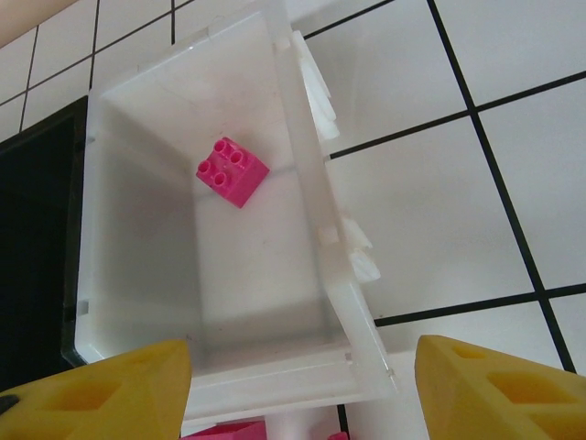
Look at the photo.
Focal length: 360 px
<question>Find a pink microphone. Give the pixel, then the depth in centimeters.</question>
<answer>not in view</answer>
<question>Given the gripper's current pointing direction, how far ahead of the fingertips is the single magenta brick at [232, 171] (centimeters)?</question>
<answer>about 14.4 centimetres</answer>
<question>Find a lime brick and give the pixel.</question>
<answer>can't see any lime brick</answer>
